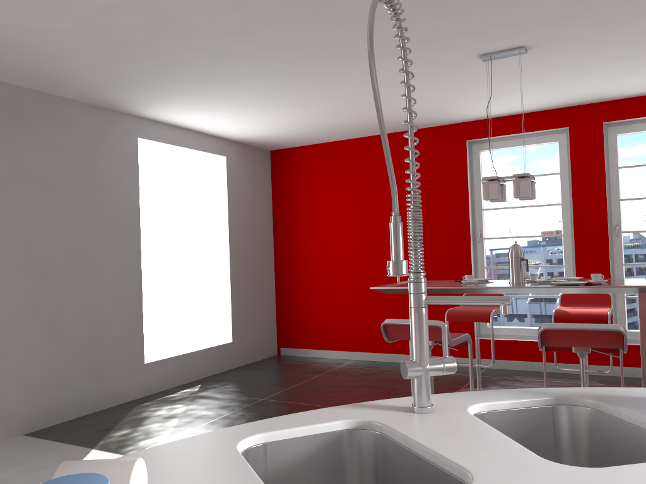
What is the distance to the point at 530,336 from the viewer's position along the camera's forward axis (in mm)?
5746

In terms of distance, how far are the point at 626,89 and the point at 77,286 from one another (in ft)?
16.4

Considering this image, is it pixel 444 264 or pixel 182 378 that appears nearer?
pixel 182 378

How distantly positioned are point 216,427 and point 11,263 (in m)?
1.92

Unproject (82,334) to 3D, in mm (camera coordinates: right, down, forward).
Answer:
(-1973, 765, 4598)

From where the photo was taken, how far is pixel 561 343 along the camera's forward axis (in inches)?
111

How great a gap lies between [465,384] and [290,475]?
14.1 ft

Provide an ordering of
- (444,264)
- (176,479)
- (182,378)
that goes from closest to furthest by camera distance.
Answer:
(176,479) < (182,378) < (444,264)

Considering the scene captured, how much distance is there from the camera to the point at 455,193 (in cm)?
600

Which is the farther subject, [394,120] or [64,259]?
[394,120]

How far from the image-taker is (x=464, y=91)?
479 centimetres

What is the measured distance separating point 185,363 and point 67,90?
2.79m

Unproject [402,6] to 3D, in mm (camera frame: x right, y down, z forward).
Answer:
(442, -1306, 3100)

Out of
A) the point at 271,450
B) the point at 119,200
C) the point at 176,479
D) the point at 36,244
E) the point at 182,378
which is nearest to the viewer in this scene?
the point at 176,479

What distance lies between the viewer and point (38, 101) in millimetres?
4342

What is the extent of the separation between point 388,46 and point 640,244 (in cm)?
328

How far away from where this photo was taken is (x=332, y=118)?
5.57 meters

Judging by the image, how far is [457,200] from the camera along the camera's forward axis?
5987mm

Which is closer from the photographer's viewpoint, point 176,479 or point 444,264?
point 176,479

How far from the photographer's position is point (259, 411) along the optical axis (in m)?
4.51

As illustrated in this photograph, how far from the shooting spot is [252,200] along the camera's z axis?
6.75 metres

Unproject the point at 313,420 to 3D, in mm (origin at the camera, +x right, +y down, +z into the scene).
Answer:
(-21, 389, 1222)

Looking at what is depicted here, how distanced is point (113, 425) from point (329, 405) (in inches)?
66.4
